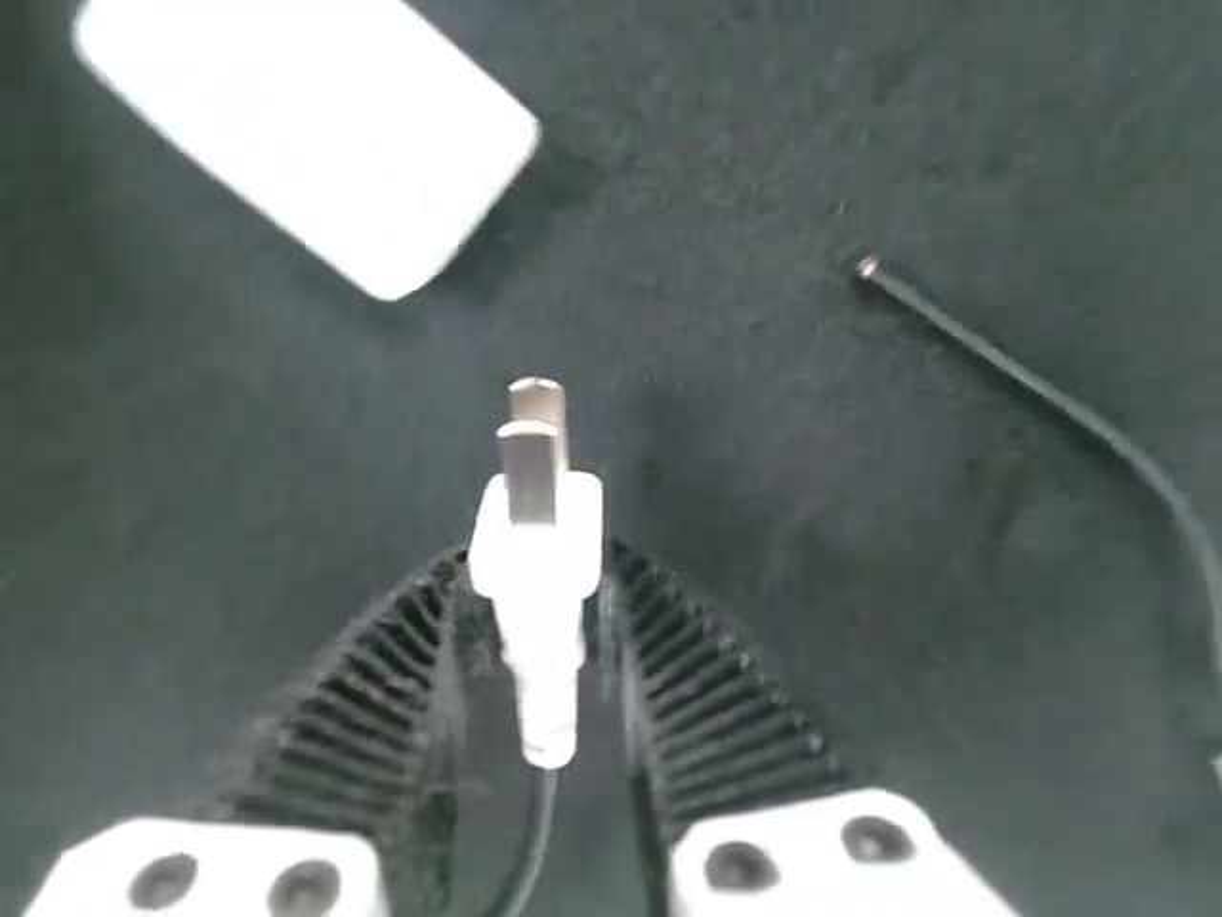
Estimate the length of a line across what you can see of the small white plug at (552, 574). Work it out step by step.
Physical span ≈ 1.8 cm
Edges: (471, 569), (600, 577)
Span in pixels = sqrt((600 - 471)^2 + (577 - 569)^2) = 129 px
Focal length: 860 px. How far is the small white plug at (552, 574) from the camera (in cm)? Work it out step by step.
Depth = focal length * physical span / span in pixels = 860 * 1.8 / 129 = 12.0 cm
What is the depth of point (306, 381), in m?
0.143
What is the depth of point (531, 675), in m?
0.119
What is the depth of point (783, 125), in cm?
12.9
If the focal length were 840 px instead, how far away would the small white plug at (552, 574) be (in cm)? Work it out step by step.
Depth = focal length * physical span / span in pixels = 840 * 1.8 / 129 = 11.7 cm
